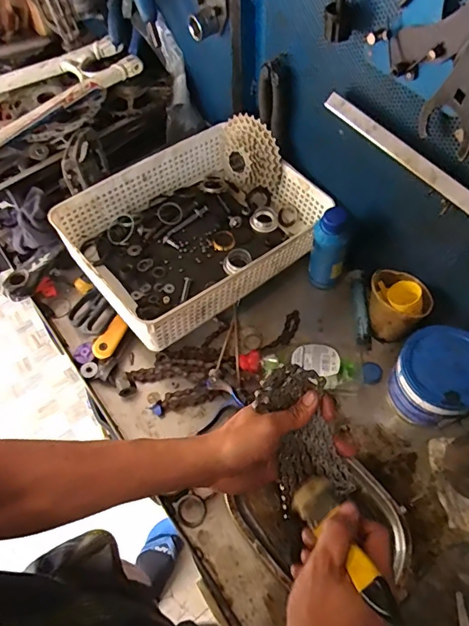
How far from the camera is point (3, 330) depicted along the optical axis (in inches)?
64.45

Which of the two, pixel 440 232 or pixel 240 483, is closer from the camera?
pixel 240 483

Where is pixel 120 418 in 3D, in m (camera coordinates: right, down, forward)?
(-0.153, 0.142, 0.609)

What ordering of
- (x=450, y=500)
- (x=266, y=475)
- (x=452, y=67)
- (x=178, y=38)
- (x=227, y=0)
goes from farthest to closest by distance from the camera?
(x=178, y=38) > (x=227, y=0) > (x=450, y=500) > (x=266, y=475) > (x=452, y=67)

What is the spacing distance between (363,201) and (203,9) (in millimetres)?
353

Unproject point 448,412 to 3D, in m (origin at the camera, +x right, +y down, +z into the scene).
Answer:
(0.248, 0.115, 0.526)

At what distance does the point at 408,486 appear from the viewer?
56.4 cm

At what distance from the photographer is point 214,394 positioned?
2.035 feet

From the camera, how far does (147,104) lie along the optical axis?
76.9 centimetres

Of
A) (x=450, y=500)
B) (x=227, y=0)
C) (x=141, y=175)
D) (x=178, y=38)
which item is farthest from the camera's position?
(x=178, y=38)

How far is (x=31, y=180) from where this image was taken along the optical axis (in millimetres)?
707

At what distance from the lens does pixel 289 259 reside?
25.51 inches

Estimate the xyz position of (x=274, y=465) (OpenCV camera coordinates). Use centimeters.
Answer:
(4.1, 15.8, 47.0)

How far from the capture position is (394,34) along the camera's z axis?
411 millimetres

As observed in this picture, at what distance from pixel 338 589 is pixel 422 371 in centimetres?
27.5

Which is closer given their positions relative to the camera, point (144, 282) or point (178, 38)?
point (144, 282)

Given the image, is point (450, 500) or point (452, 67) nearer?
point (452, 67)

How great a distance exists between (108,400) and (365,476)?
34.7cm

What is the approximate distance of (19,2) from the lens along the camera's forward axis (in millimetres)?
1004

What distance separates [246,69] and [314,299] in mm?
344

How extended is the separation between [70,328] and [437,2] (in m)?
0.58

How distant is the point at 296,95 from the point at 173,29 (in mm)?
300

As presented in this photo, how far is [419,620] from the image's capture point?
49.0cm
